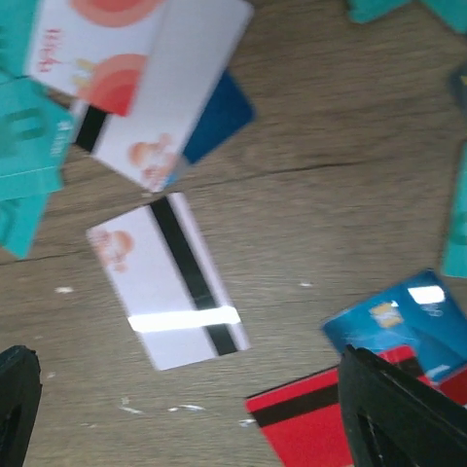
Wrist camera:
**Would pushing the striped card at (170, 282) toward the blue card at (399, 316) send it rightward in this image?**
yes

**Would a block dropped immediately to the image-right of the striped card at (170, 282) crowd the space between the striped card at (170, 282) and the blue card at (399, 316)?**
yes

